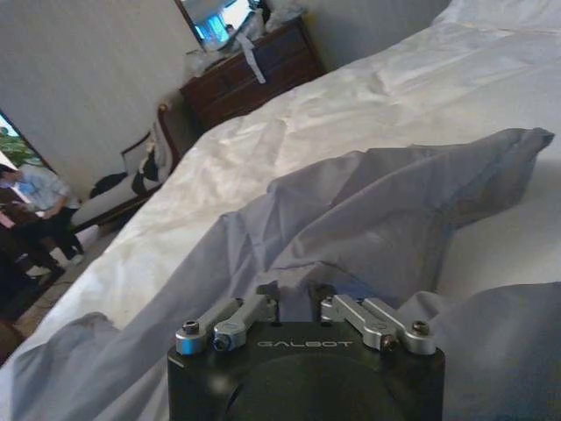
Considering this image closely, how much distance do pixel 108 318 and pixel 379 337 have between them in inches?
20.58

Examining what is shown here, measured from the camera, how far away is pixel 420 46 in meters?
1.04

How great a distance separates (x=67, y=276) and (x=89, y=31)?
232.2 cm

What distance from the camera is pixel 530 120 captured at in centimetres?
39.9

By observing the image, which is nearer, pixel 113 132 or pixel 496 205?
pixel 496 205

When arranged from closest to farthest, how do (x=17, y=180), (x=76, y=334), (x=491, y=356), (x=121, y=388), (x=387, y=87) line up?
(x=491, y=356)
(x=121, y=388)
(x=76, y=334)
(x=387, y=87)
(x=17, y=180)

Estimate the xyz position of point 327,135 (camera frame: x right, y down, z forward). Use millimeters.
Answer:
(109, -166, 738)

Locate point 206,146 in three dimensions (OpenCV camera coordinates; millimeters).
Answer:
(-273, -256, 1339)

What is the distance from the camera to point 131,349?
288mm

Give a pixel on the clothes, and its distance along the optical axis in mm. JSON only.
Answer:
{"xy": [368, 211], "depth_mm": 268}

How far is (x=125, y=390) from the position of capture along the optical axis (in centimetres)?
27.1

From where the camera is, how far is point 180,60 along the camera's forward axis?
326.0 cm

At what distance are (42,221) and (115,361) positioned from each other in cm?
361.8

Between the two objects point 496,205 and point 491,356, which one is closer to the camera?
point 491,356

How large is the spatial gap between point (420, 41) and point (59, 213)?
11.551ft

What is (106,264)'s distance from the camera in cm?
70.6

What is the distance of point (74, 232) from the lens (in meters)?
3.51

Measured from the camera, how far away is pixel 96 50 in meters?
3.30
